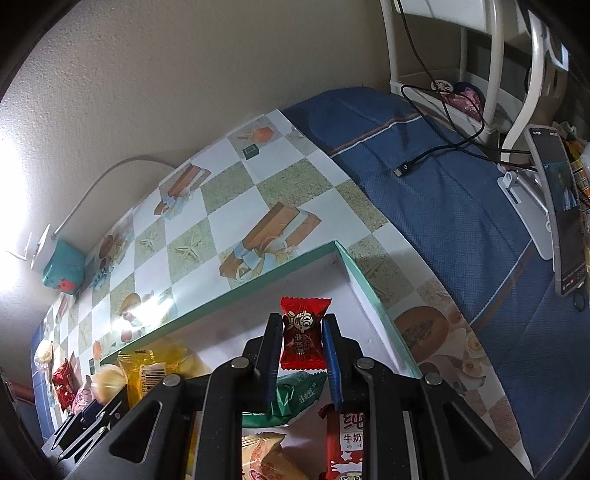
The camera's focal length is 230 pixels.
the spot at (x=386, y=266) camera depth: 17.0 centimetres
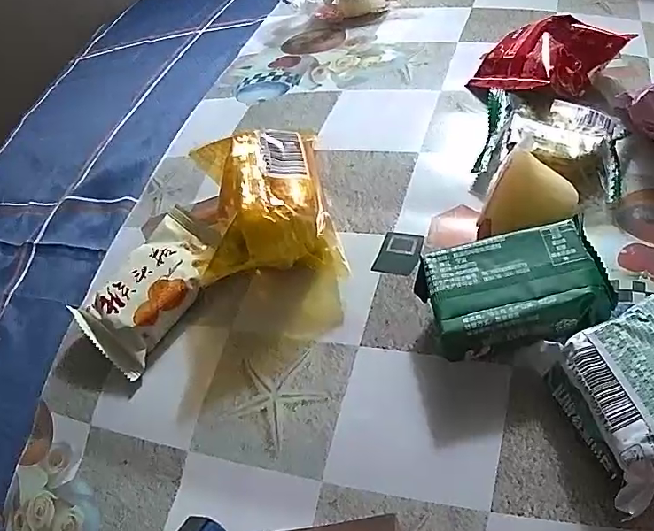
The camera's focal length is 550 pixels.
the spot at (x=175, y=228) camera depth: 29.7 centimetres
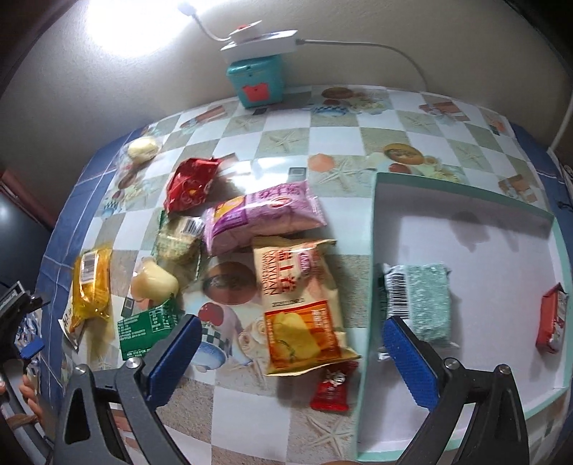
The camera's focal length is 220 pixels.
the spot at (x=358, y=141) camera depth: 23.6 centimetres
